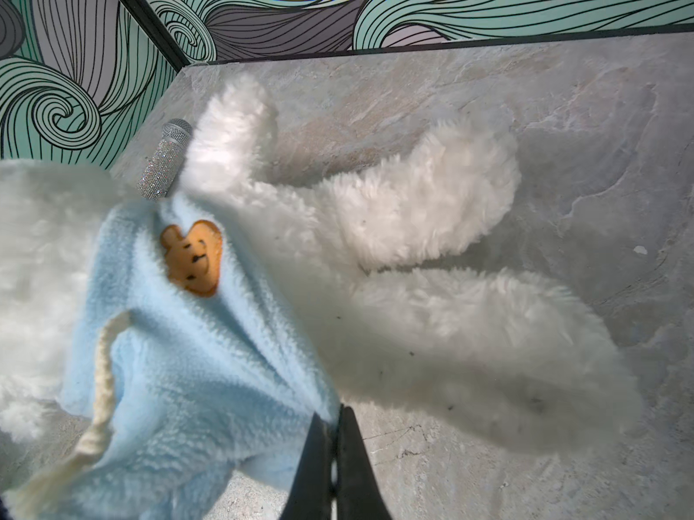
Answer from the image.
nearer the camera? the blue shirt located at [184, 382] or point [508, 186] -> The blue shirt located at [184, 382] is closest.
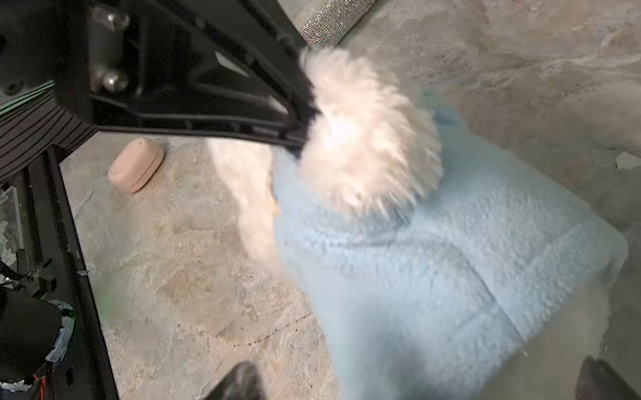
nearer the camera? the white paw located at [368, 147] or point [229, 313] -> The white paw located at [368, 147] is closest.
